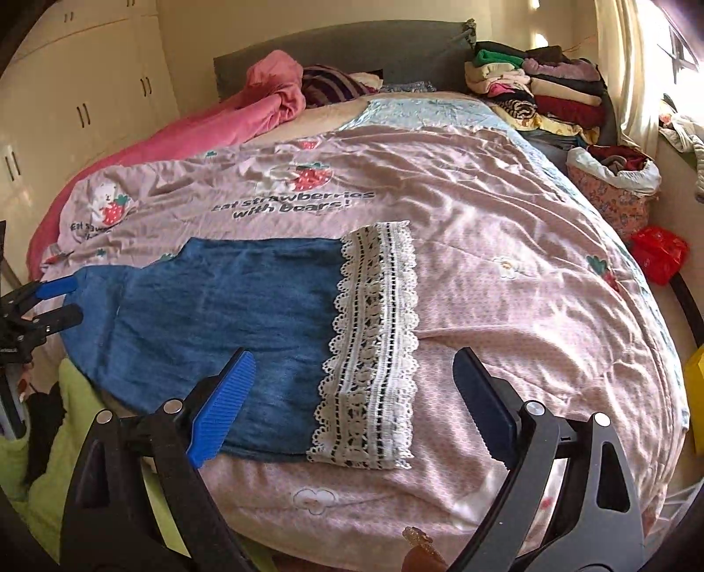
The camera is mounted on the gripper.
(1) Given the surface at column 368, row 229 and the surface at column 529, row 197, return the one closer to the camera.
Solution: I'd say the surface at column 368, row 229.
(2) Need the camera-distance difference: the surface at column 526, row 80 minus the surface at column 533, row 213.
Solution: 72 cm more distance.
(3) What's the distance to the surface at column 165, row 129 from the camera position?
Solution: 110 cm, roughly.
(4) How far is the surface at column 162, row 466 from me, looking through this camera?
Solution: It's roughly 4 cm from the lens.
(5) From the viewpoint of this shot, is the surface at column 556, row 214 under 40 cm away?
Solution: Yes.
